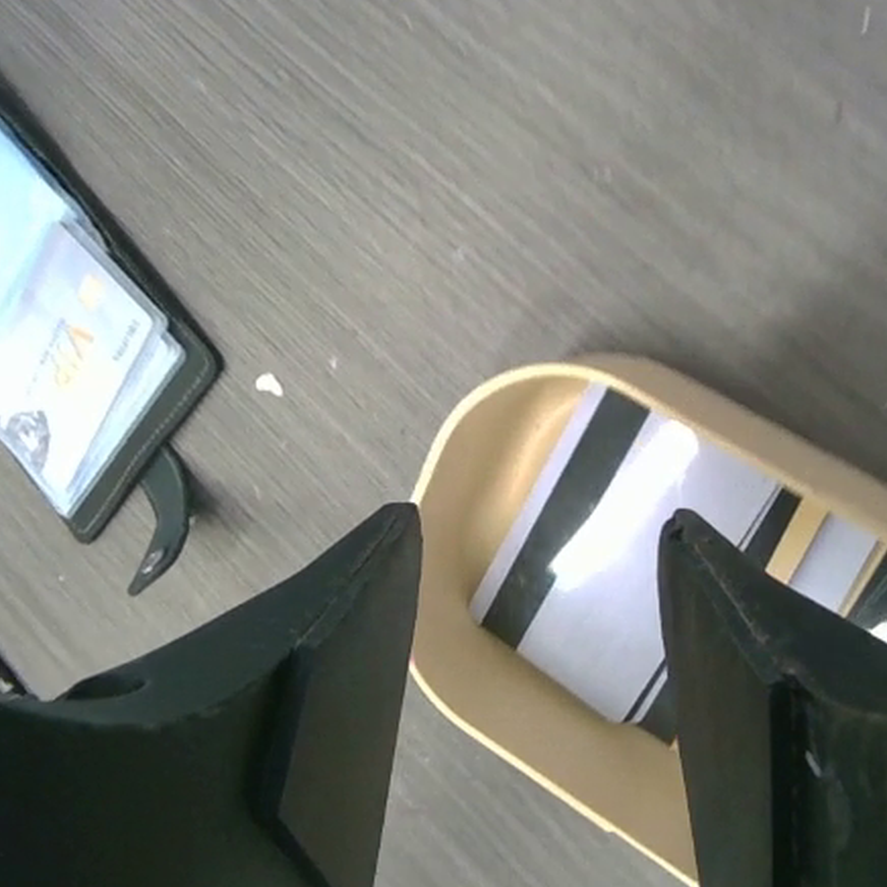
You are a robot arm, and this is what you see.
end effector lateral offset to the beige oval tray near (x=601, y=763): right 0.6 in
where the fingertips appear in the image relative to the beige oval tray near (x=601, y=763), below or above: above
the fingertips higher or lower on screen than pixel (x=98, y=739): higher
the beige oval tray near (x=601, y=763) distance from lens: 8.9 in
